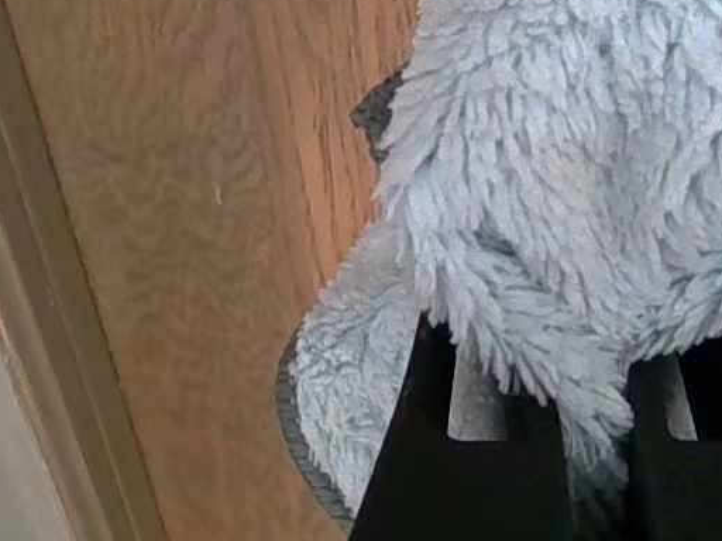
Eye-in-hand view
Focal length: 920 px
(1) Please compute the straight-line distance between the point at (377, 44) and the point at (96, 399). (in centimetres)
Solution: Estimated: 27.2 cm.
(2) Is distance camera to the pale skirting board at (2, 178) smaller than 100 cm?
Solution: yes
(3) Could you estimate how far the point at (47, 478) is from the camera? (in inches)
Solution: I'd estimate 22.0 in.
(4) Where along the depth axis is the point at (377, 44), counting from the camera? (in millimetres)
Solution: That's 464 mm.
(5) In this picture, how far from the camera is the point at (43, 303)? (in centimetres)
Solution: Depth: 51.5 cm.
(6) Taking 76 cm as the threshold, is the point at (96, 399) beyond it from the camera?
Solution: no
